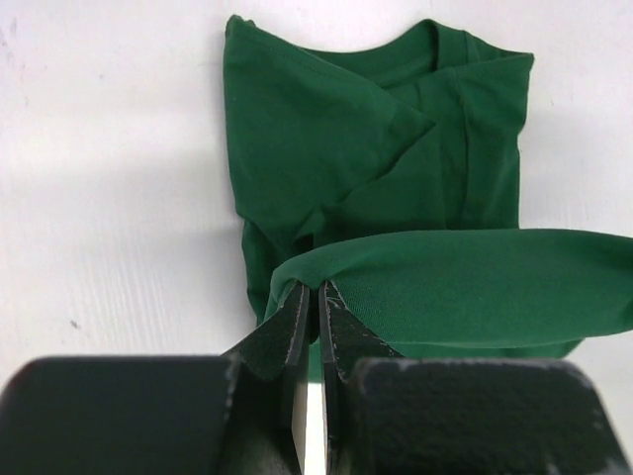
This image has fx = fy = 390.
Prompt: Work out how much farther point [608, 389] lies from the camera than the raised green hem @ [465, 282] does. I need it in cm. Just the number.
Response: 16.6

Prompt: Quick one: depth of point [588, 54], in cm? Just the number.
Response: 32.1

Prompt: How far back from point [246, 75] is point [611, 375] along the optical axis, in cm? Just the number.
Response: 6.3

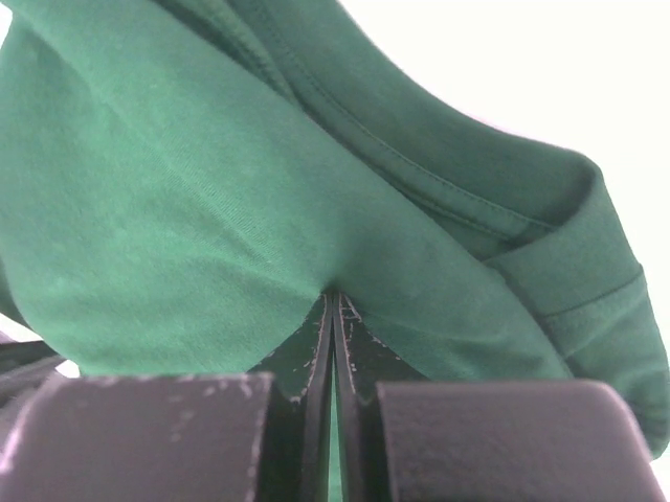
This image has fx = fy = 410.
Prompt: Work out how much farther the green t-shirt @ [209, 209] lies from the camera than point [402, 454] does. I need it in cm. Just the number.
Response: 10.6

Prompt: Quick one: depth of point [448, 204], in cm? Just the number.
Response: 13.2

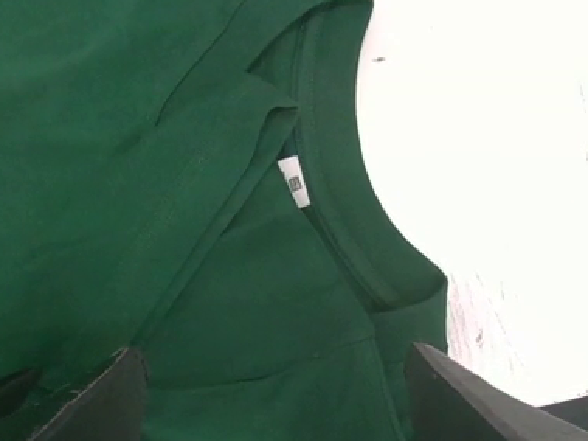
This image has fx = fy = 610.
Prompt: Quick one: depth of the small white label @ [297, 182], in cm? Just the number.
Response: 29.3

